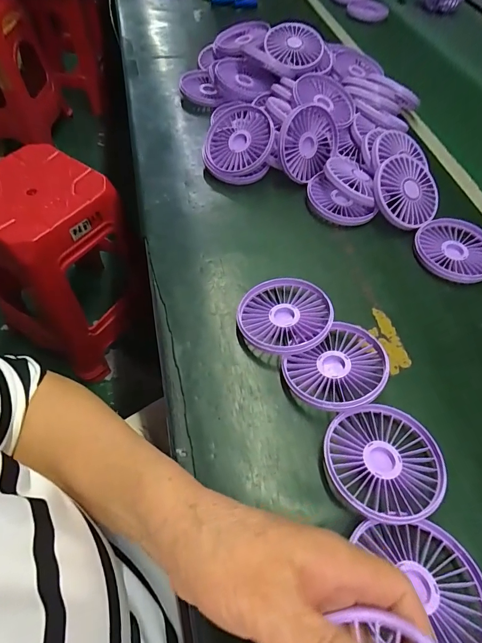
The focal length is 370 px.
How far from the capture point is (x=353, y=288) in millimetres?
397

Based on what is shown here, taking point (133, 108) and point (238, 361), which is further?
point (133, 108)

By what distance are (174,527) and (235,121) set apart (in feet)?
1.574

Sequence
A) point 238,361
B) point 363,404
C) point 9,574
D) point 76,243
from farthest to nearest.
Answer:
point 76,243 → point 238,361 → point 363,404 → point 9,574

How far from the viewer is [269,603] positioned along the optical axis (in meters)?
0.145

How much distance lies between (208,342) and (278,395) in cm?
8.1

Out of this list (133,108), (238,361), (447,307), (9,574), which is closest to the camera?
(9,574)

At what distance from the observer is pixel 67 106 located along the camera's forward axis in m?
1.564

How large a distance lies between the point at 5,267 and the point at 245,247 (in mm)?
674

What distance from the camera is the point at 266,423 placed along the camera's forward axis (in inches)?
12.41

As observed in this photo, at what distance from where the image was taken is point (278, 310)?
0.364 meters

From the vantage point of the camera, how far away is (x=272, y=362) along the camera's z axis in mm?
358

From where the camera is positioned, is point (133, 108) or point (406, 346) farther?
point (133, 108)

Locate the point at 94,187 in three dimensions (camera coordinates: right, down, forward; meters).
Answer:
(-0.317, -0.291, 0.813)

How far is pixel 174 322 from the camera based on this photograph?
36.9 centimetres

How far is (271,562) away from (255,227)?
14.19 inches

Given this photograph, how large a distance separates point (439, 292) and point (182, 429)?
0.298 meters

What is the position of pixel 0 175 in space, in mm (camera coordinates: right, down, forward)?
(-501, -304, 783)

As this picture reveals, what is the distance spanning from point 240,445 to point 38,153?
2.708 feet

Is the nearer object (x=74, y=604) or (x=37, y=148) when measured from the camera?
(x=74, y=604)

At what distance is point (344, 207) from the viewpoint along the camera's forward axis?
0.462 m

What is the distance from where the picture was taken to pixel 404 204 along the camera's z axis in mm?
434

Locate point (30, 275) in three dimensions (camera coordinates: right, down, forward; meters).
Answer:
(-0.475, -0.104, 0.847)
